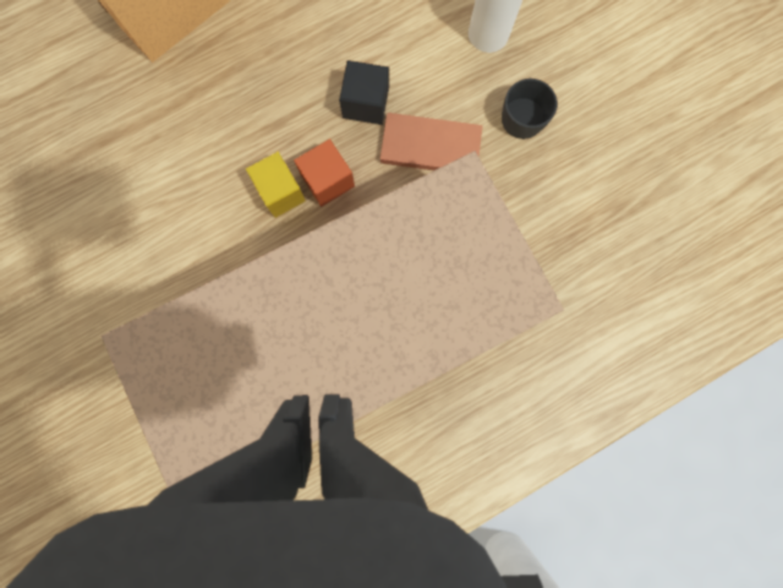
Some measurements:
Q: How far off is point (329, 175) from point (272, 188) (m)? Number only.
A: 0.038
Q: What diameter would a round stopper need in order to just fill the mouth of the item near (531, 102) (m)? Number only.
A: 0.033
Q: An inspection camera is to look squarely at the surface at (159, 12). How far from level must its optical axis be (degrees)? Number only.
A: 0
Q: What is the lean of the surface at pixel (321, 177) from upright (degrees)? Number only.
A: 90
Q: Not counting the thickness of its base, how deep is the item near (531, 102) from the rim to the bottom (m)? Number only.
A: 0.021
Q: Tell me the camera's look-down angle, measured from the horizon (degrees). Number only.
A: 82
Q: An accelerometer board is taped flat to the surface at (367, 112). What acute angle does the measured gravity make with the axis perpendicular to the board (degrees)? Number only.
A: 90
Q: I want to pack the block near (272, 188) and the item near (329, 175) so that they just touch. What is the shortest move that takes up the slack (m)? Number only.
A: 0.006
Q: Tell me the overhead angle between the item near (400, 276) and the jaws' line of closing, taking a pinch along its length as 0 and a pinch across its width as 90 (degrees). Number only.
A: 25
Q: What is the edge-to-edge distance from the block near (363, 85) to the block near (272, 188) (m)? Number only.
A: 0.053
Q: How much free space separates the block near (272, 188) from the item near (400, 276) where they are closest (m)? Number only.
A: 0.043
